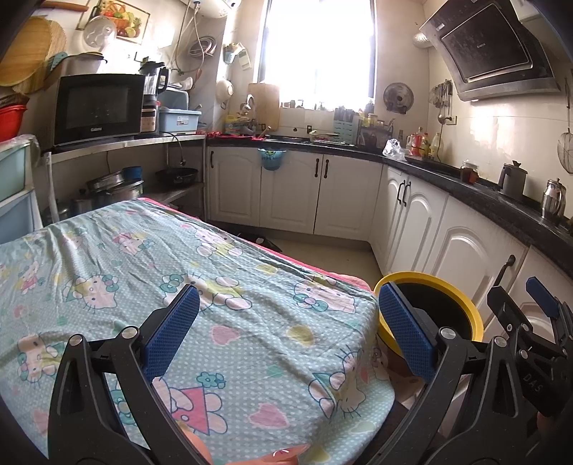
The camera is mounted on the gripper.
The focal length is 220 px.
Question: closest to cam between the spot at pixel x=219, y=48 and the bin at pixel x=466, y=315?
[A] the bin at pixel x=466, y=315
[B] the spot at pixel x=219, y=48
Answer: [A] the bin at pixel x=466, y=315

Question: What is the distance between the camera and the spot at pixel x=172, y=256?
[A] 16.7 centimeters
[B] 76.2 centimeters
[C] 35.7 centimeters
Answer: [C] 35.7 centimeters

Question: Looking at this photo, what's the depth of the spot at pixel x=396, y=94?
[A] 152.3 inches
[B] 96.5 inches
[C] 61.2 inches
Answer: [C] 61.2 inches

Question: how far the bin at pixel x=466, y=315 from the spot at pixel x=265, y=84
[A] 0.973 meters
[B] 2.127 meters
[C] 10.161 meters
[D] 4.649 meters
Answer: [B] 2.127 meters

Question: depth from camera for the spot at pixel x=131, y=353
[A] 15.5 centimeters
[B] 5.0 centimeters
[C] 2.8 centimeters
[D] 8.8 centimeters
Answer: [B] 5.0 centimeters

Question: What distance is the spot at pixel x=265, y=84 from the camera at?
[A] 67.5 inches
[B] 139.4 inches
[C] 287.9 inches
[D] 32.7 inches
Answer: [A] 67.5 inches

